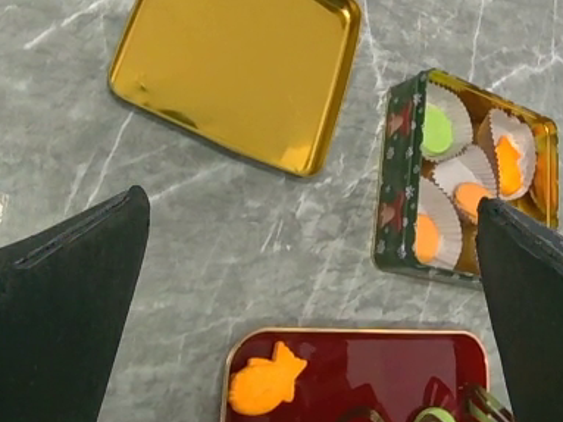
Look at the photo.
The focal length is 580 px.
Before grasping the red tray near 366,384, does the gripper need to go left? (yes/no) No.
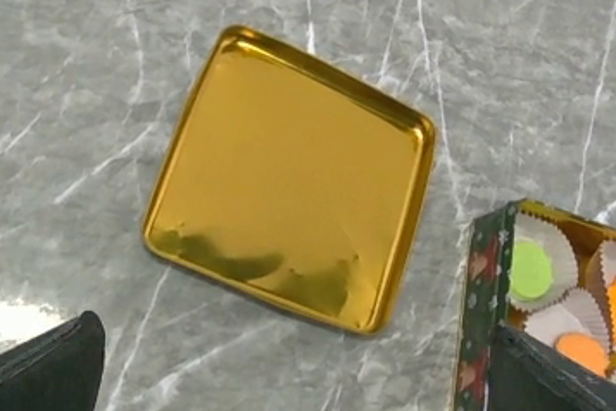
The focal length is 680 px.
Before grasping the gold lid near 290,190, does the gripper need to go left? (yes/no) Yes.
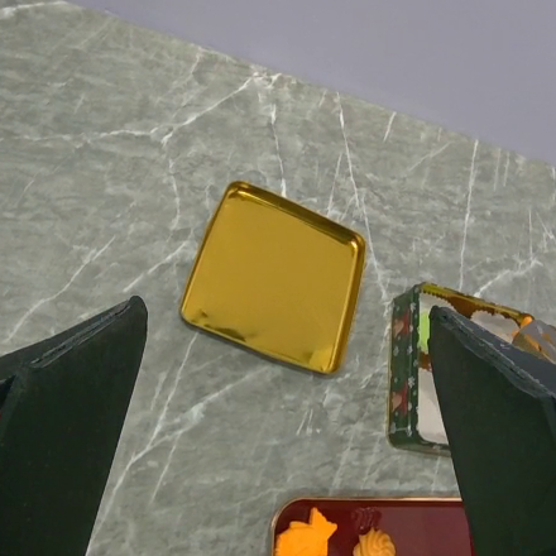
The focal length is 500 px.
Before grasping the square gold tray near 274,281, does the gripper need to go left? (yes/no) Yes.
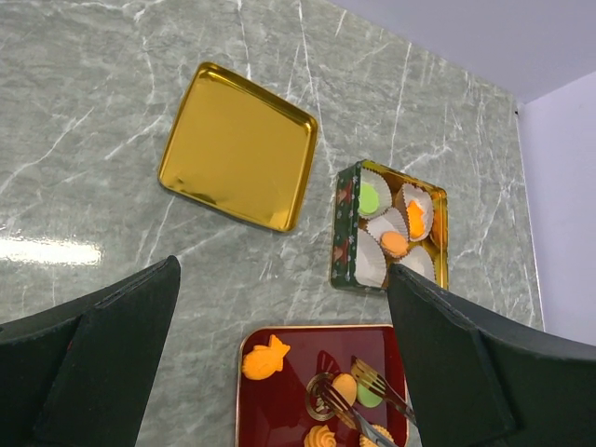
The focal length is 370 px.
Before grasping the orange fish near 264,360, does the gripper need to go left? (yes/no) Yes.
